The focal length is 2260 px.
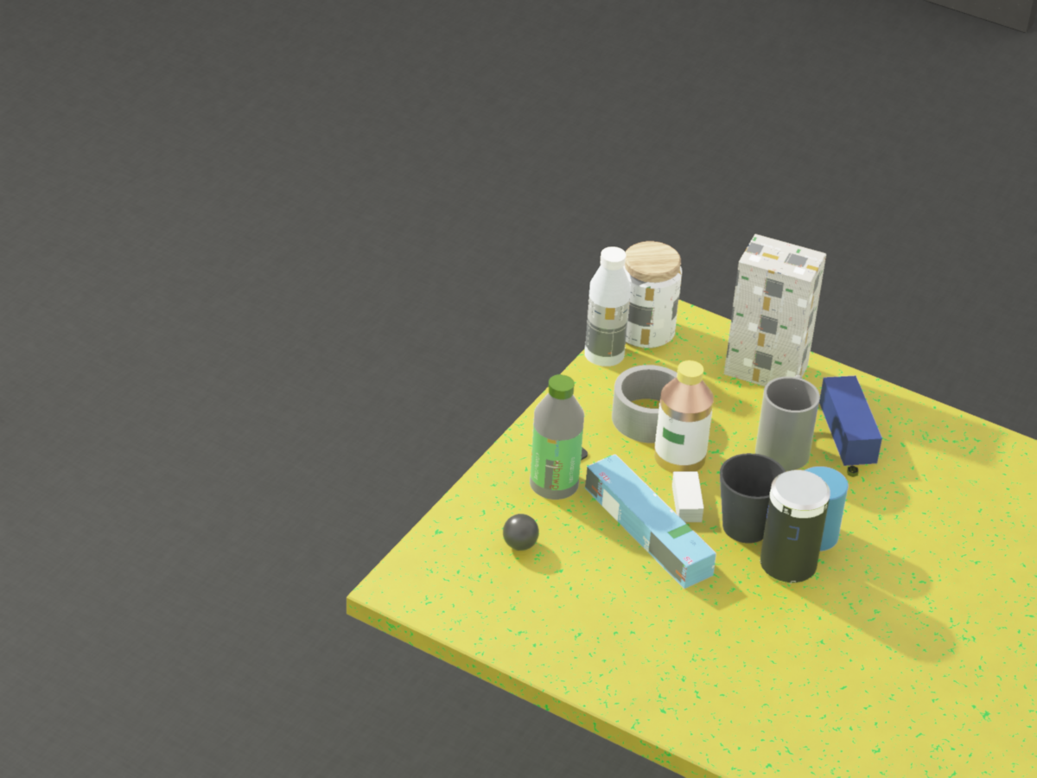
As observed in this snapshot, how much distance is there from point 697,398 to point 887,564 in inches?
11.51

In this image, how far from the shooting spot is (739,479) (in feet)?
8.69

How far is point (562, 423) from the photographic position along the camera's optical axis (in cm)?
260.9

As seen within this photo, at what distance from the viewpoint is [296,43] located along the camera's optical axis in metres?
4.69

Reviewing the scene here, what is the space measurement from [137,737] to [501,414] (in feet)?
2.96

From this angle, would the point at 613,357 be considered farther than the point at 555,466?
Yes

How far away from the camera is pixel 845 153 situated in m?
4.47

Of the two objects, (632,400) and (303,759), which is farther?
(303,759)

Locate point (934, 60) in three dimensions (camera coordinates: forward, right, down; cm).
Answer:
(476.0, 87.7, -69.3)

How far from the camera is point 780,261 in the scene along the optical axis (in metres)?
2.76

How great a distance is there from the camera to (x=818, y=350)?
3.98m

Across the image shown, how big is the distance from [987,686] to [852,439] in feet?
1.25

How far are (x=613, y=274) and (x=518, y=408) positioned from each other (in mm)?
1050

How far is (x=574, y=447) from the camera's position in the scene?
8.649 feet

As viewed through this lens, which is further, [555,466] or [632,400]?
[632,400]

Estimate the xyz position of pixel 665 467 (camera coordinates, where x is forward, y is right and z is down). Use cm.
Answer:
(272.6, 17.8, 9.4)

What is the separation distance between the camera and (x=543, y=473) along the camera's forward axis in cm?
265.9
